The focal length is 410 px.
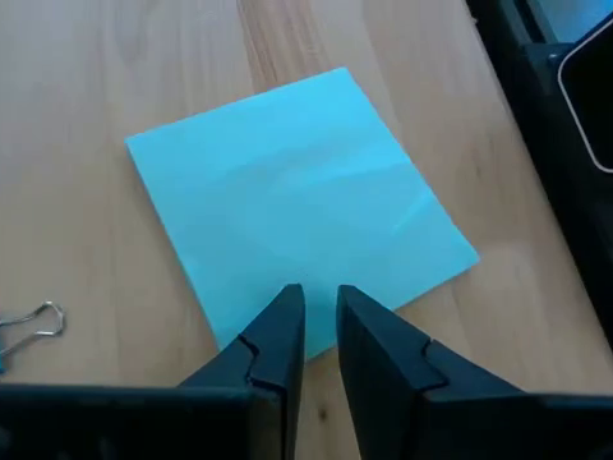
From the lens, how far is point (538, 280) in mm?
124

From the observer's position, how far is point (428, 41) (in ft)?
0.477

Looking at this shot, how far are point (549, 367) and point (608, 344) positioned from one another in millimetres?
25

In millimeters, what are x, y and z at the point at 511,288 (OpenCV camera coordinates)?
(58, 17, 122)

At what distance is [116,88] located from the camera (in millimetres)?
111

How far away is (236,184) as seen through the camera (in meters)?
0.112

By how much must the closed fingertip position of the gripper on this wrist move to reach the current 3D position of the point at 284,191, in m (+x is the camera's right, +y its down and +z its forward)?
(-0.007, -0.031, 0.005)

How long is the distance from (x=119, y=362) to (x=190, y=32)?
0.096 m

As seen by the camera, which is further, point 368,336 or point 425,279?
point 425,279

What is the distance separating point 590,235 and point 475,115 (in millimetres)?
50

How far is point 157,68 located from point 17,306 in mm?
74

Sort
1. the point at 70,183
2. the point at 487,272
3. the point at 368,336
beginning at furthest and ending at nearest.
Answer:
the point at 487,272 → the point at 70,183 → the point at 368,336

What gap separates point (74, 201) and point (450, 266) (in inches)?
4.00

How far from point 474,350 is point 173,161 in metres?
0.095

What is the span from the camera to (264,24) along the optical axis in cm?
13.1

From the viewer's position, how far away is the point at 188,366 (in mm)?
96

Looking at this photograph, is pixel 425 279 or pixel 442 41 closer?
pixel 425 279

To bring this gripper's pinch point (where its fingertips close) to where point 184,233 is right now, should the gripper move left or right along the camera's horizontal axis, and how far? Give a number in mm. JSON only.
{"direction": "left", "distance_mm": 32}

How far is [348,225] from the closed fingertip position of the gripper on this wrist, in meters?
0.025

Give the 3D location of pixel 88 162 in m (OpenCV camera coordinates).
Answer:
(-0.056, -0.017, 0.102)

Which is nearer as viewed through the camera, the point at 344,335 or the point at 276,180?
the point at 344,335

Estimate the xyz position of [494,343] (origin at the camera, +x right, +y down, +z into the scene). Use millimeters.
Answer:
(50, 30, 115)

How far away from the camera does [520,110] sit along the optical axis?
0.478 ft

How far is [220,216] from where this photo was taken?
4.27 inches

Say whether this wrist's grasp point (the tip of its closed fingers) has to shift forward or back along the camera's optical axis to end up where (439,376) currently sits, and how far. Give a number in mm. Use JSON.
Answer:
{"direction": "back", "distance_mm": 47}

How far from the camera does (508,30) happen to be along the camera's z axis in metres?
0.150

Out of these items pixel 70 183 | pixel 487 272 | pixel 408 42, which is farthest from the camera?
pixel 408 42
